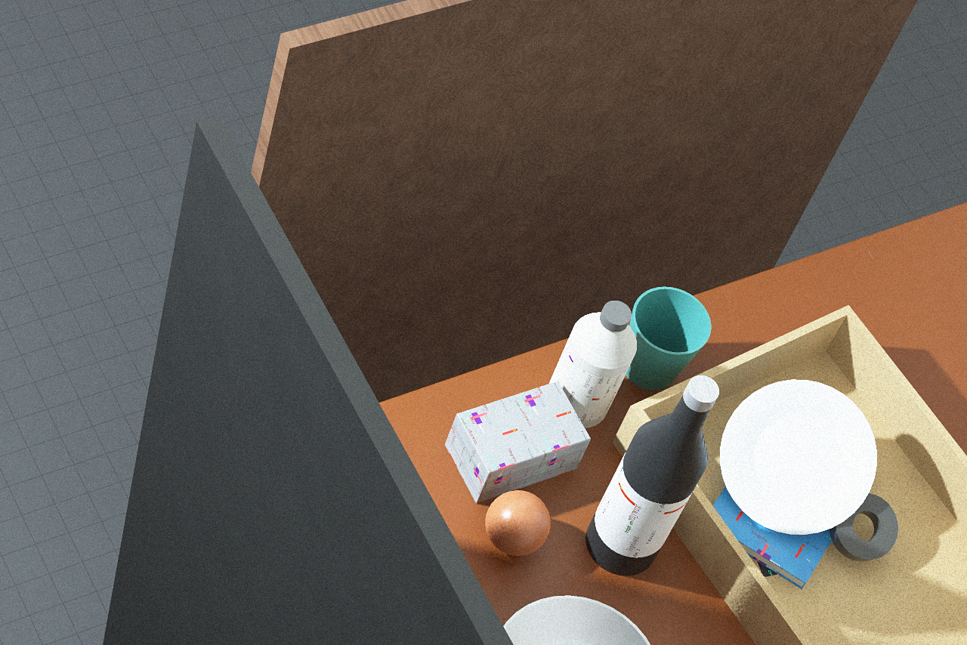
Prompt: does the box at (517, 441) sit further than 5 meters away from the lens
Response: No.

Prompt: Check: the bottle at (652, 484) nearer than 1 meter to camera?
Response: No.

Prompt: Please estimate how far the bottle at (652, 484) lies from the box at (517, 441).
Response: 0.19 meters.

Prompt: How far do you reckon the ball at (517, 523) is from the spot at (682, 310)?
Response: 0.33 meters.

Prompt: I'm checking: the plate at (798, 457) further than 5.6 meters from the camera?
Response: No.

